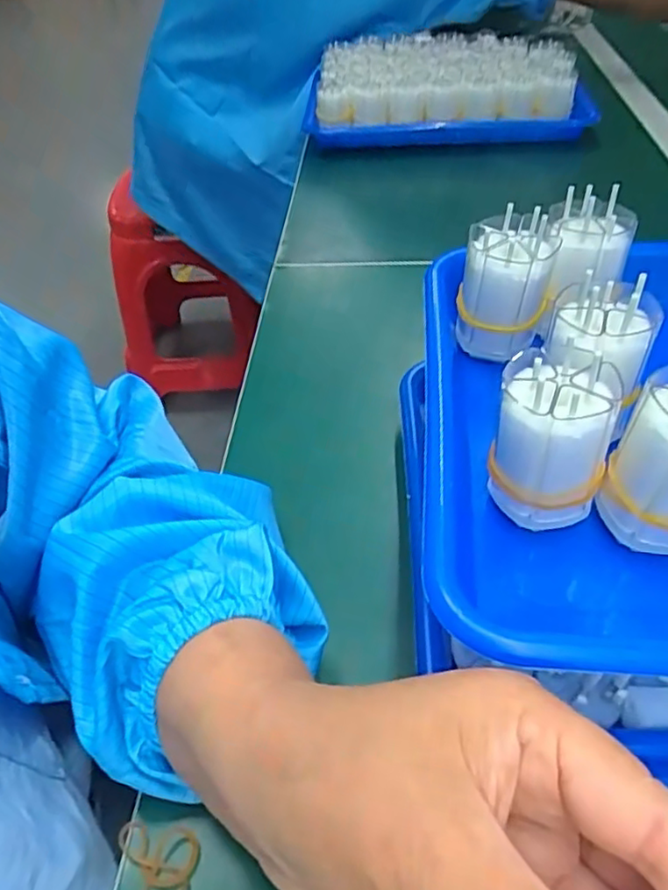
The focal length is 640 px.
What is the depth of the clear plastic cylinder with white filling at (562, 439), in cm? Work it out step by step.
Edge pixels: (567, 364), (538, 531)
Physical span: about 6.3 cm
Span in pixels = sqrt((567 - 538)^2 + (531 - 364)^2) = 169 px
Distance from the camera = focal length * physical span / span in pixels = 640 * 6.3 / 169 = 23.9 cm
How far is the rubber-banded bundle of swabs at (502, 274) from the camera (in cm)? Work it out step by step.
Edge pixels: (511, 204), (481, 359)
Physical span: about 7.7 cm
Span in pixels = sqrt((511 - 481)^2 + (359 - 204)^2) = 158 px
Distance from the camera = focal length * physical span / span in pixels = 640 * 7.7 / 158 = 31.2 cm
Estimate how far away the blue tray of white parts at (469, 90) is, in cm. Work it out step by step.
Edge pixels: (302, 123), (598, 112)
Physical span: about 35.5 cm
Span in pixels = sqrt((598 - 302)^2 + (123 - 112)^2) = 296 px
Distance from the camera = focal length * physical span / span in pixels = 640 * 35.5 / 296 = 76.8 cm
